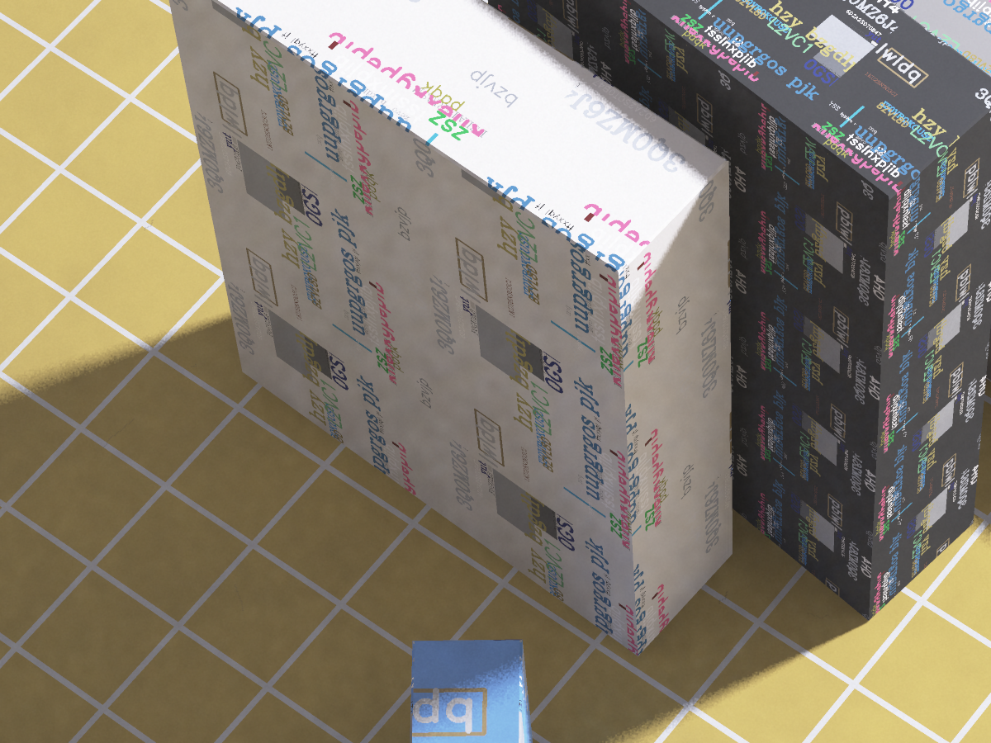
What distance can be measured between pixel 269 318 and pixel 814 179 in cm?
28.7

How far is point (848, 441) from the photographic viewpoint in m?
1.44

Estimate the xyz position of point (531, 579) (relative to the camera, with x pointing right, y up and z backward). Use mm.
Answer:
(13, -77, -1552)

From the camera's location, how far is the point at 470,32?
1368 mm

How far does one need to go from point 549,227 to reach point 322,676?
274 millimetres

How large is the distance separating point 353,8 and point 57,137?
12.68 inches

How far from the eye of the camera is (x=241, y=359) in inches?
62.91

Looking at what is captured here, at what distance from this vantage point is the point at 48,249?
1.64 meters

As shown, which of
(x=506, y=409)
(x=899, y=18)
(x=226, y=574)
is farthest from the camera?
(x=226, y=574)

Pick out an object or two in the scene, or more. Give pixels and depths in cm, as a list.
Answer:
- box [480,281]: 139.3 cm

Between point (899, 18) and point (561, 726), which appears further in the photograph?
point (561, 726)

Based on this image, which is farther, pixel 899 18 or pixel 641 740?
pixel 641 740

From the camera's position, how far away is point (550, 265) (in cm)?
134.6

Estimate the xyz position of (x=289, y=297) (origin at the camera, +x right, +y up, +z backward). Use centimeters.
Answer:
(-7.5, 2.7, -152.0)

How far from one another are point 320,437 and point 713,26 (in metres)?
0.32

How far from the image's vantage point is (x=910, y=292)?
136.4 cm

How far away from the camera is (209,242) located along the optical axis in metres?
1.64

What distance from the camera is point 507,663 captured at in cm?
143.6
